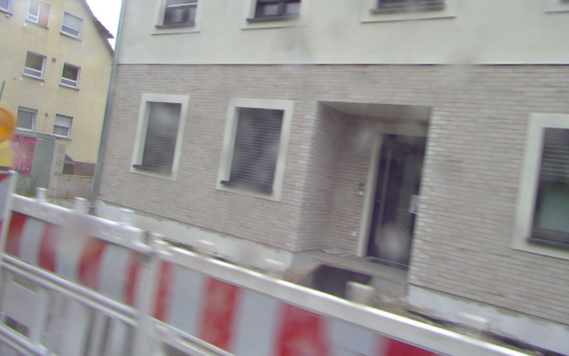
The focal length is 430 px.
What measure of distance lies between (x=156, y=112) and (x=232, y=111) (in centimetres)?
218

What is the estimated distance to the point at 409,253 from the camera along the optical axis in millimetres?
7107

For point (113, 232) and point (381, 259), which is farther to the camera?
point (113, 232)

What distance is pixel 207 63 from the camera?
27.5 ft

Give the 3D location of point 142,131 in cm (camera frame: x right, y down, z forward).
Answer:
(-299, -95, 931)

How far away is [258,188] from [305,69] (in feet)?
6.94

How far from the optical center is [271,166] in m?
7.49

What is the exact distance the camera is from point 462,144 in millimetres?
5553

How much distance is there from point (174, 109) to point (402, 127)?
15.2 ft

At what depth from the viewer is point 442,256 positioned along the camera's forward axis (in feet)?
18.4

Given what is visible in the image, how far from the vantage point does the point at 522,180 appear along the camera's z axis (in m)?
5.09

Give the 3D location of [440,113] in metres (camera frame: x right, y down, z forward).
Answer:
(2.14, -0.85, 5.72)

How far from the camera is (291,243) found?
6.93 meters

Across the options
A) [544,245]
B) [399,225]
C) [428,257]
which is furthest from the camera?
[399,225]

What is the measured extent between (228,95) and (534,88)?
504cm

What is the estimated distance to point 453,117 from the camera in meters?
5.64

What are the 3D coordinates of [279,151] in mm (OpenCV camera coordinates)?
(-81, -428, 7207)

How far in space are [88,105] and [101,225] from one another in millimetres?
20022

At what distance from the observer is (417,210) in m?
7.06

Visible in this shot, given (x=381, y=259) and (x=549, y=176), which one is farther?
(x=381, y=259)

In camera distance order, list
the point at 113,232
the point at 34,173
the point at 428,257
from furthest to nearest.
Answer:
1. the point at 34,173
2. the point at 113,232
3. the point at 428,257

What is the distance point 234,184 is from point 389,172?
2747 millimetres

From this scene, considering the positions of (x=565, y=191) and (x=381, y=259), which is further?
(x=381, y=259)
